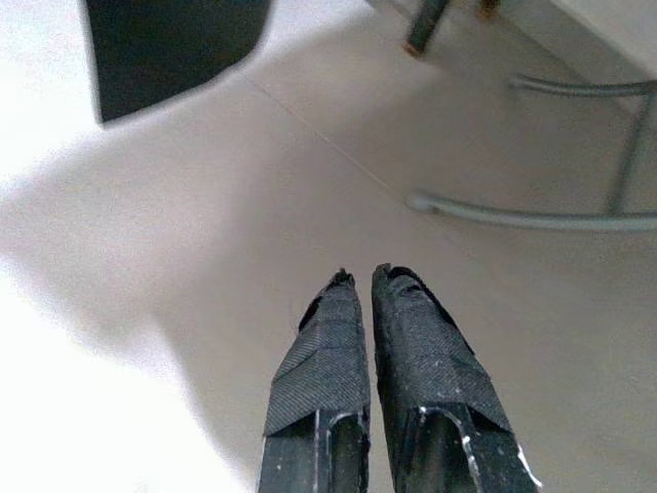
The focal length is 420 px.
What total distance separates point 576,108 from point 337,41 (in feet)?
1.758

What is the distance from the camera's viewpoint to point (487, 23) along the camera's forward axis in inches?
38.04

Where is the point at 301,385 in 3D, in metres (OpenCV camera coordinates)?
(-0.005, 0.021, 0.064)

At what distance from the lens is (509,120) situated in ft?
2.639

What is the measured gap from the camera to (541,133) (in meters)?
0.819

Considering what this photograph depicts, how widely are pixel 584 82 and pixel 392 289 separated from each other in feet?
3.437

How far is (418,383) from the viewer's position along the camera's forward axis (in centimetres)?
6.2

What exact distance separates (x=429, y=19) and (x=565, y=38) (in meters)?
0.340

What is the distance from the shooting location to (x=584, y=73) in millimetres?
918

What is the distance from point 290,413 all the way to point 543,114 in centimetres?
94.7

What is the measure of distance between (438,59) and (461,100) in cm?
11.1

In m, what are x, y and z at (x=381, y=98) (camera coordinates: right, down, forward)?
(0.086, -0.254, 0.737)

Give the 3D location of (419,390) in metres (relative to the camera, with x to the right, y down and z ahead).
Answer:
(0.013, 0.021, 0.061)

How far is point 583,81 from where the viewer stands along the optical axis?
92.0 centimetres

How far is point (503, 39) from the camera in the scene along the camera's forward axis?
3.137 feet

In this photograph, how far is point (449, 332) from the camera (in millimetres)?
72

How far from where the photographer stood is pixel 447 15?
0.918 m
